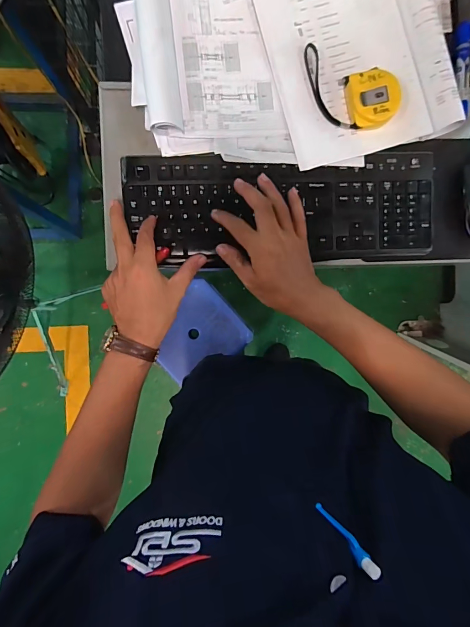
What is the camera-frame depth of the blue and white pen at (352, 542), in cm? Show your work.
Opposite edges: (316, 503), (378, 579)
True size across the view ≈ 6.2 cm
Size in pixels = √((378 - 316)² + (579 - 503)²) = 98 px
Focal length ≈ 340 px
Depth = focal length × true size / size in pixels = 340 × 6.2 / 98 = 21.5 cm
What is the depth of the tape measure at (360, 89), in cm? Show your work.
Opposite edges: (305, 66), (401, 102)
True size across the view ≈ 13.9 cm
Size in pixels = √((401 - 305)² + (102 - 66)²) = 103 px
Depth = focal length × true size / size in pixels = 340 × 13.9 / 103 = 45.9 cm
